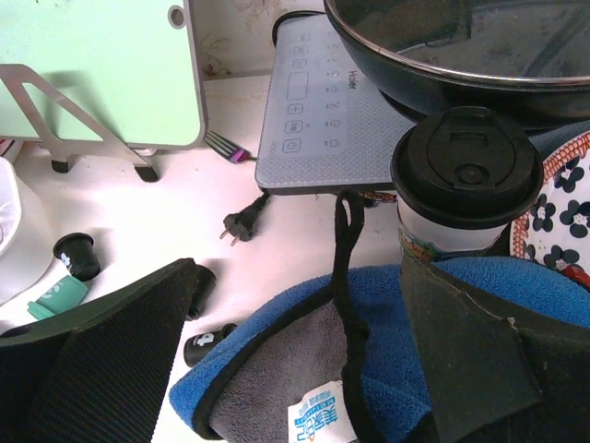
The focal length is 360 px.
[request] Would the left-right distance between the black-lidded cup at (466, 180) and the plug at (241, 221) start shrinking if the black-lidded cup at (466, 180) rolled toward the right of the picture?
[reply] no
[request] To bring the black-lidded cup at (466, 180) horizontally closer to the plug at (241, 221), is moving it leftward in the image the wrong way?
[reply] no
